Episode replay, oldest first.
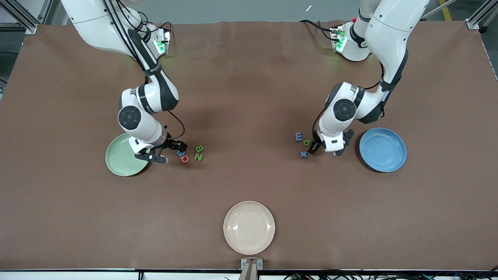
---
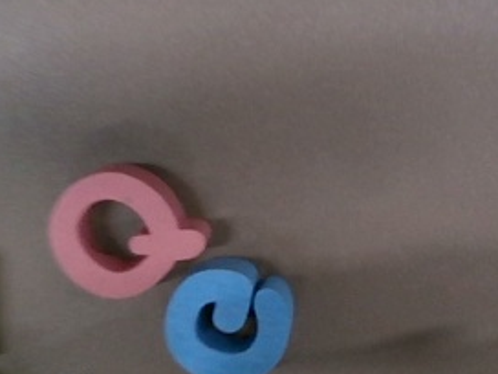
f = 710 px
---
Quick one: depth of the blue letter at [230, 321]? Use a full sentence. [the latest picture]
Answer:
Seen from the camera, the blue letter at [230, 321] lies at a depth of 18 centimetres.
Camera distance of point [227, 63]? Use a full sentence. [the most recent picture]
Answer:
From the lens, point [227, 63] is about 17 centimetres away.
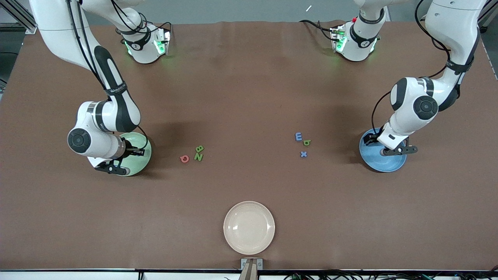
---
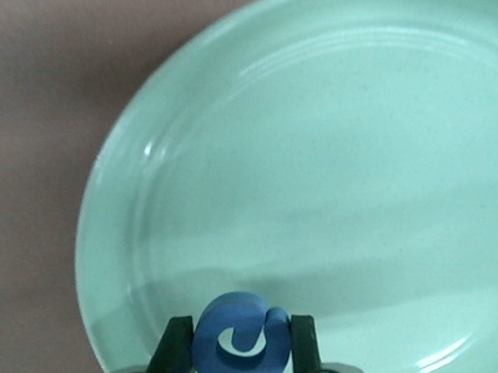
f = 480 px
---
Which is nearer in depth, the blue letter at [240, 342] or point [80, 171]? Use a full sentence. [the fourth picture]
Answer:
Of the blue letter at [240, 342] and point [80, 171], nearest the camera position is the blue letter at [240, 342].
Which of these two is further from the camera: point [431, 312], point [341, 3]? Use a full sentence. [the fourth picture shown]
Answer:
In terms of distance to the camera, between point [431, 312] and point [341, 3] the larger belongs to point [431, 312].
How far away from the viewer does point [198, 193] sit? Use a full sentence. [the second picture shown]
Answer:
The distance between the lens and point [198, 193] is 18 centimetres.
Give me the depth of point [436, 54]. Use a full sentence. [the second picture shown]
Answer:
The z-distance from the camera to point [436, 54] is 16 centimetres.
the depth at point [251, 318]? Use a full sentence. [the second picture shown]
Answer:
Seen from the camera, point [251, 318] lies at a depth of 19 centimetres.
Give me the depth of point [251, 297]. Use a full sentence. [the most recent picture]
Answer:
Point [251, 297] has a depth from the camera of 15 centimetres.
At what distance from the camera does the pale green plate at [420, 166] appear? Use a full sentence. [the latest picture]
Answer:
The distance from the camera to the pale green plate at [420, 166] comes out to 17 centimetres.
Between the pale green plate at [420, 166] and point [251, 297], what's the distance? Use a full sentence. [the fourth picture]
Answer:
distance from the pale green plate at [420, 166] to point [251, 297] is roughly 7 centimetres
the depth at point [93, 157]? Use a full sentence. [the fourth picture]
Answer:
Relative to the camera, point [93, 157] sits at a depth of 17 centimetres.
